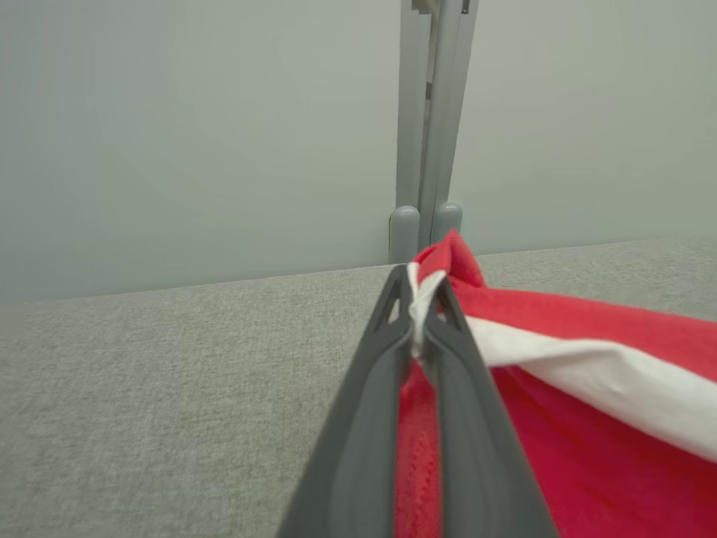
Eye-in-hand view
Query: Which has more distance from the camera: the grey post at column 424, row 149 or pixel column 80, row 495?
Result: It would be the grey post at column 424, row 149.
